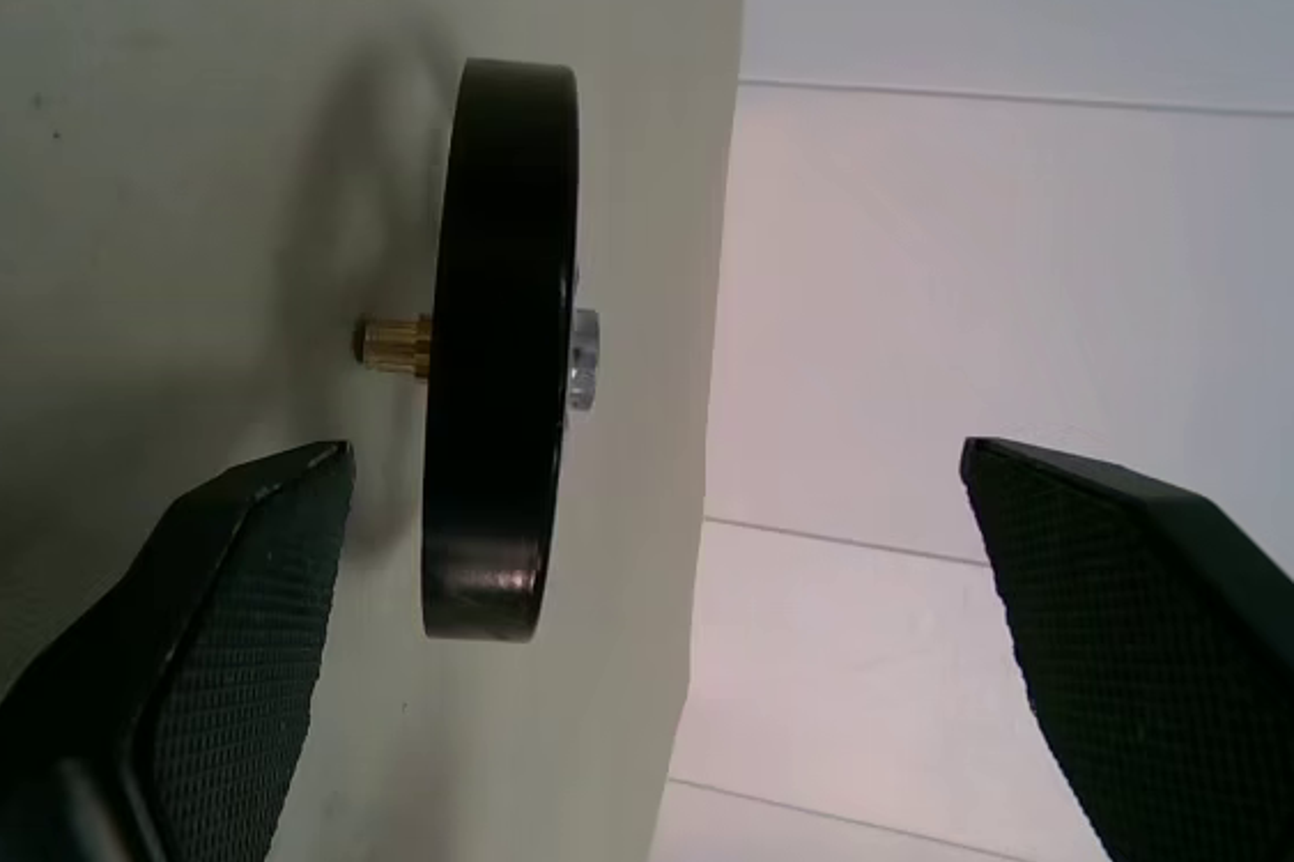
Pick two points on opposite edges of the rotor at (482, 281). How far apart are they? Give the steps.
Real size ~ 8.0 cm
Edges: (463, 638), (495, 62)
Size in the image = sqrt((495 - 463)**2 + (638 - 62)**2) = 577 px
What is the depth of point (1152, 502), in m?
0.07
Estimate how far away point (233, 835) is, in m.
0.07
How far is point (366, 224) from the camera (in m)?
0.14
